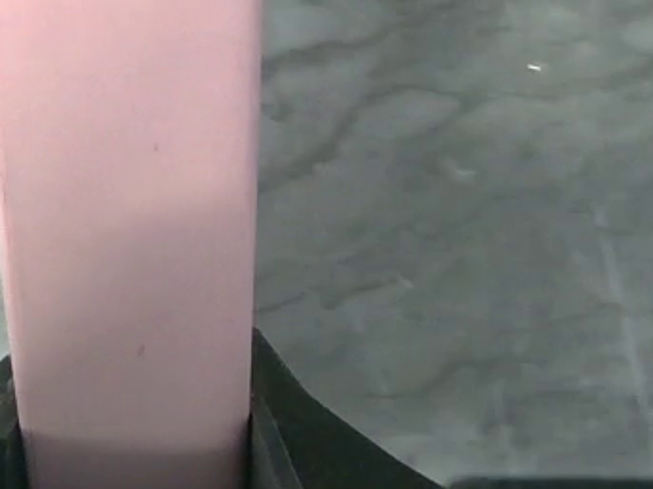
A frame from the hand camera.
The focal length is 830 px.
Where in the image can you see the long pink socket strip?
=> <122, 109>
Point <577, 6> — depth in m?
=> 0.137 metres
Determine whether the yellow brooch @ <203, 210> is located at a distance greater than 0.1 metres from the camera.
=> There isn't a yellow brooch in this view.
